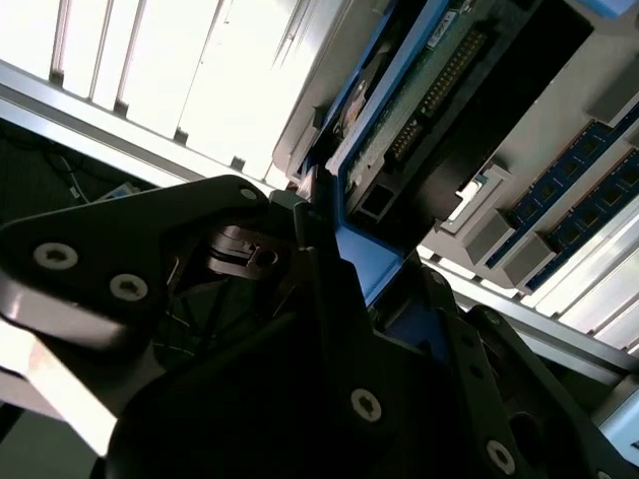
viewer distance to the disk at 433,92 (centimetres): 11
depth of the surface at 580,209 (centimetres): 26
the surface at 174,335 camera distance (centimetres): 147
